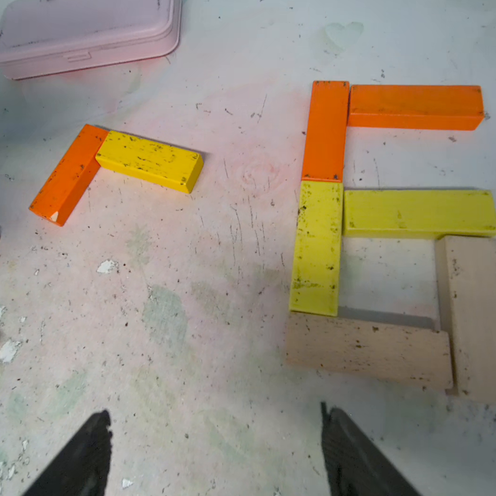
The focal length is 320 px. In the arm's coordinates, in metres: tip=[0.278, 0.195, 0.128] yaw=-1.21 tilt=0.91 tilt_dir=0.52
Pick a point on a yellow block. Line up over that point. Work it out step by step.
Yellow block: pixel (164, 165)
Where the gripper would land: (246, 411)
Gap right in the image ~ -0.058 m
Gap up in the image ~ 0.167 m
Image right, in the arm's axes = (cos(yaw), sin(yaw)) = (cos(-1.21), sin(-1.21)) = (0.353, -0.936)
Image up, in the arm's axes = (-sin(yaw), cos(yaw)) = (0.936, 0.353)
Move = gap right * image right + gap up * image up = -0.058 * (0.353, -0.936) + 0.167 * (0.936, 0.353) = (0.136, 0.113) m
New position = tip + move = (0.278, 0.195) + (0.136, 0.113) = (0.414, 0.308) m
Distance to move = sqrt(0.136**2 + 0.113**2) = 0.177 m
Lined up before moving (within 0.02 m)? 0.177 >= 0.02, so no
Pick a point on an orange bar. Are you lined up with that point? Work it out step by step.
Orange bar: pixel (438, 107)
Where the gripper would land: (246, 411)
Gap right in the image ~ 0.151 m
Gap up in the image ~ 0.190 m
Image right, in the arm's axes = (cos(yaw), sin(yaw)) = (cos(-1.21), sin(-1.21)) = (0.353, -0.936)
Image up, in the arm's axes = (-sin(yaw), cos(yaw)) = (0.936, 0.353)
Move = gap right * image right + gap up * image up = 0.151 * (0.353, -0.936) + 0.190 * (0.936, 0.353) = (0.231, -0.074) m
New position = tip + move = (0.278, 0.195) + (0.231, -0.074) = (0.509, 0.121) m
Distance to move = sqrt(0.231**2 + (-0.074)**2) = 0.243 m
Lined up (within 0.02 m)? 0.243 >= 0.02, so no
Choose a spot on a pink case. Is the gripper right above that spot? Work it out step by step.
Pink case: pixel (107, 22)
Where the gripper would land: (246, 411)
Gap right in the image ~ -0.120 m
Gap up in the image ~ 0.318 m
Image right, in the arm's axes = (cos(yaw), sin(yaw)) = (cos(-1.21), sin(-1.21)) = (0.353, -0.936)
Image up, in the arm's axes = (-sin(yaw), cos(yaw)) = (0.936, 0.353)
Move = gap right * image right + gap up * image up = -0.120 * (0.353, -0.936) + 0.318 * (0.936, 0.353) = (0.255, 0.225) m
New position = tip + move = (0.278, 0.195) + (0.255, 0.225) = (0.533, 0.420) m
Distance to move = sqrt(0.255**2 + 0.225**2) = 0.340 m
Lined up (within 0.02 m)? 0.340 >= 0.02, so no
